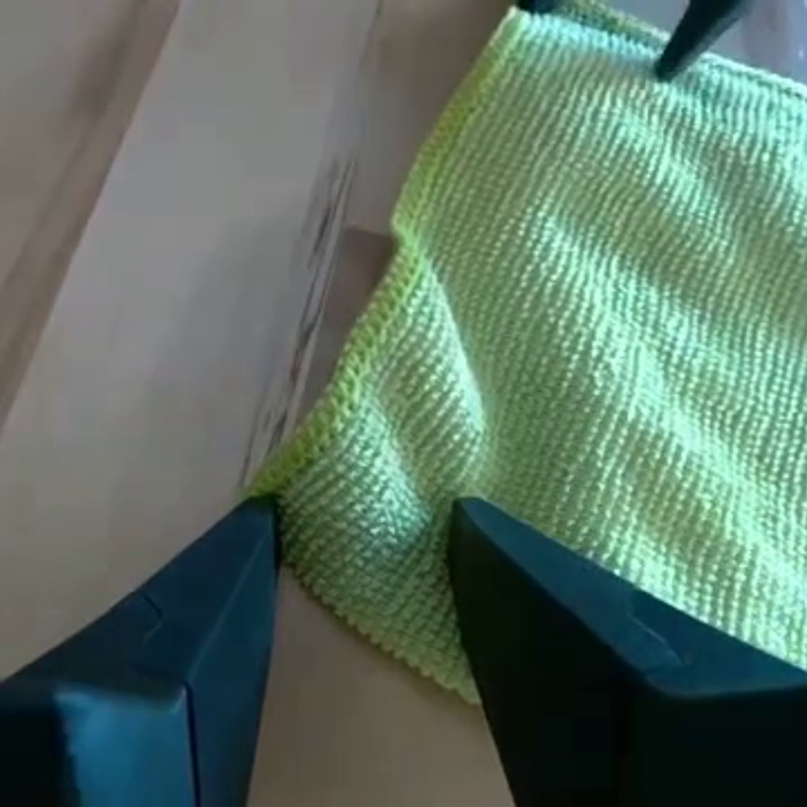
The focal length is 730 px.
(1) Give the end-effector-frame move to the green towel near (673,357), all three parts. I need it in cm. Round it. Answer in a sentence.
Solution: Using the gripper's own axes, the move from the fingertips to the green towel is 5 centimeters to the right, 2 centimeters up and 2 centimeters forward.
